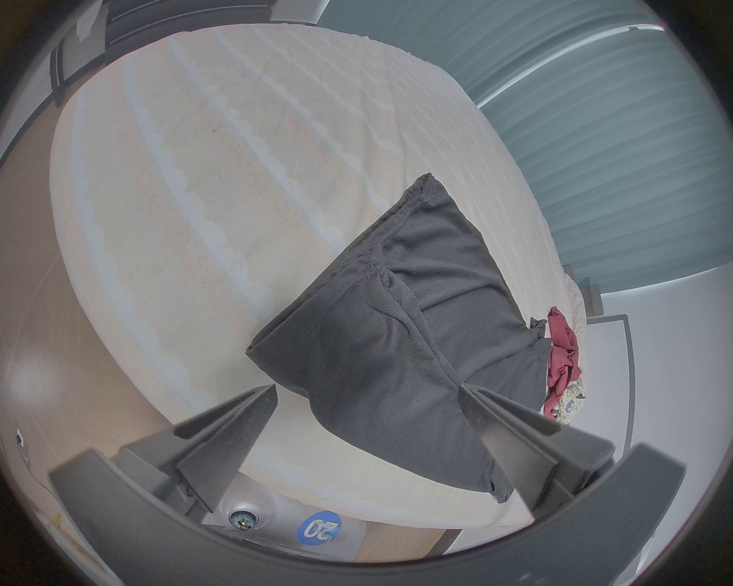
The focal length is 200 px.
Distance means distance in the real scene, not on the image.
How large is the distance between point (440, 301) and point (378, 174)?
15.9 cm

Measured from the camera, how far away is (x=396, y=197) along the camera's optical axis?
0.699ft

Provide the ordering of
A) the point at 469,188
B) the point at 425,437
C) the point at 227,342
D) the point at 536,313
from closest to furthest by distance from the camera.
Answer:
the point at 227,342 < the point at 425,437 < the point at 469,188 < the point at 536,313

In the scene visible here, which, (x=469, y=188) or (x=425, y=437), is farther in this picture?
(x=469, y=188)

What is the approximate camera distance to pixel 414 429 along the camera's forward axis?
16.3 centimetres

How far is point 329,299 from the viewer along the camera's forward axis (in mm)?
148

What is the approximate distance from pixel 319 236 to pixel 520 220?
657mm

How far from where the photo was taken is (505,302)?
31.1 cm

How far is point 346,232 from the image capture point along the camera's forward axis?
0.173m

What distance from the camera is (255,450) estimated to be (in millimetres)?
104

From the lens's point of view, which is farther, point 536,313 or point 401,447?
point 536,313

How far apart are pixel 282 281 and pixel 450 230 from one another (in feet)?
0.705

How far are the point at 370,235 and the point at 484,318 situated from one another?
209 millimetres

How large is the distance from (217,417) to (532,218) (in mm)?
1022

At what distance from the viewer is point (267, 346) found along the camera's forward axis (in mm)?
120

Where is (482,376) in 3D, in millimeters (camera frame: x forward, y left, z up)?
(242, -164, -118)

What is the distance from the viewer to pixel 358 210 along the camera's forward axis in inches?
7.24

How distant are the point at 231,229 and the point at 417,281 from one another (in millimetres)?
170

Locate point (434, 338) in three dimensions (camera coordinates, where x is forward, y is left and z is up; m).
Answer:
(0.200, -0.072, -0.049)

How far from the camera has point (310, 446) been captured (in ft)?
0.404

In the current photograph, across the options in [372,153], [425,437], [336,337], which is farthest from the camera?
[372,153]

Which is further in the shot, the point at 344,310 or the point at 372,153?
the point at 372,153

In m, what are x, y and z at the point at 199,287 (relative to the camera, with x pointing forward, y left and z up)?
(0.107, 0.110, 0.004)
